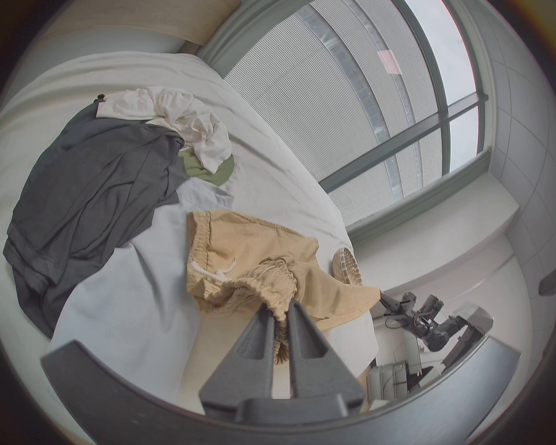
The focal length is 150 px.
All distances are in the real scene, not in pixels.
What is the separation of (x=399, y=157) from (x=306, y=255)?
1577 millimetres

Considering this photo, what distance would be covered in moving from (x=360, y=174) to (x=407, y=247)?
1243 millimetres

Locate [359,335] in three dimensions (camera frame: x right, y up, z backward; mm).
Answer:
(414, -565, -582)

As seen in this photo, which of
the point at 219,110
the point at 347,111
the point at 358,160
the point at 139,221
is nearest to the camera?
the point at 139,221

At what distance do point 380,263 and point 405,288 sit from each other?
1.813 ft

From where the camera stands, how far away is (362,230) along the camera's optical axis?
5.996 ft

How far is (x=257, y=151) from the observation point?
1.817 feet

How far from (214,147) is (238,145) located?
191mm

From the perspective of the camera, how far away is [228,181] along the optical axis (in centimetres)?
36.7

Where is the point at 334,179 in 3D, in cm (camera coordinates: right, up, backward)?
(60.1, 44.9, -146.6)

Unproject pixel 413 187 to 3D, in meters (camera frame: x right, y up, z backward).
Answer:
(1.697, 0.441, -1.440)

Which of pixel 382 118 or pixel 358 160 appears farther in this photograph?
pixel 358 160

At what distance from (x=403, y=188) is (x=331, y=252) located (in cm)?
156.2

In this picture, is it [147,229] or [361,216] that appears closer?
[147,229]

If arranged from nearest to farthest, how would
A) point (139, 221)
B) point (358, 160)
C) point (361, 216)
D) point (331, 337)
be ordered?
point (139, 221) → point (331, 337) → point (358, 160) → point (361, 216)

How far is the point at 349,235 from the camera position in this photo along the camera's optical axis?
191.4cm

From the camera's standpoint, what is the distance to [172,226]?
0.18 metres

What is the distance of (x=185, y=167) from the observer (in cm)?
25.2

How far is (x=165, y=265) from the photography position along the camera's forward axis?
156 millimetres

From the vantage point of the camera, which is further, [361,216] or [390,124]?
[361,216]

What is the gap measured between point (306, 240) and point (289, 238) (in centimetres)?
9.7

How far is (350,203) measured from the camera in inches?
65.33

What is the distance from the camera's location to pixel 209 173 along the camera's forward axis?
0.994ft
